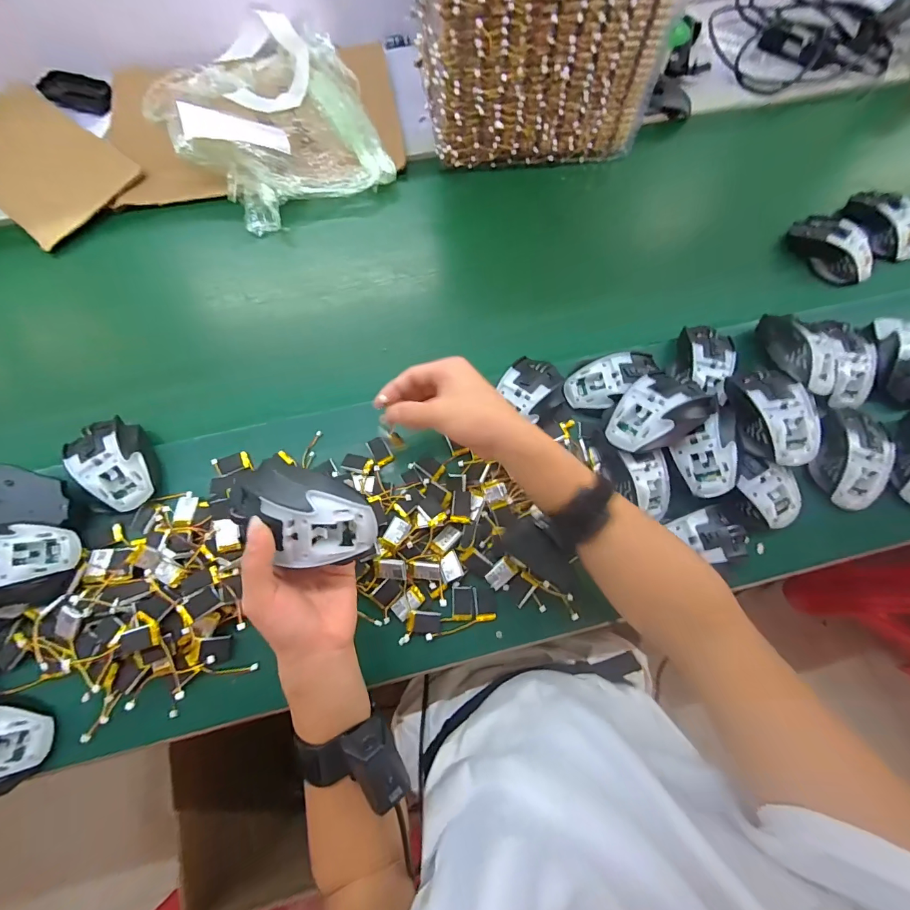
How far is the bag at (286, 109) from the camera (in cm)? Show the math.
Endpoints: (254, 10), (382, 186)
True size ≈ 32.8 cm
Size in the image = √((382 − 254)² + (186 − 10)²) = 218 px
Focal length ≈ 410 px
Depth = focal length × true size / size in the image = 410 × 32.8 / 218 = 61.7 cm
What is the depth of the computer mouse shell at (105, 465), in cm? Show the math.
Endpoints: (63, 465), (159, 465)
True size ≈ 10.3 cm
Size in the image = 159 − 63 = 96 px
Depth = focal length × true size / size in the image = 410 × 10.3 / 96 = 44.0 cm
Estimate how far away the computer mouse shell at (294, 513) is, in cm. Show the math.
Endpoints: (229, 495), (375, 547)
True size ≈ 11.4 cm
Size in the image = √((375 − 229)² + (547 − 495)²) = 155 px
Depth = focal length × true size / size in the image = 410 × 11.4 / 155 = 30.2 cm
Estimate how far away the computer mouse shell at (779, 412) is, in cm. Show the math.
Endpoints: (774, 370), (775, 463)
True size ≈ 9.6 cm
Size in the image = √((775 − 774)² + (463 − 370)²) = 93 px
Depth = focal length × true size / size in the image = 410 × 9.6 / 93 = 42.3 cm
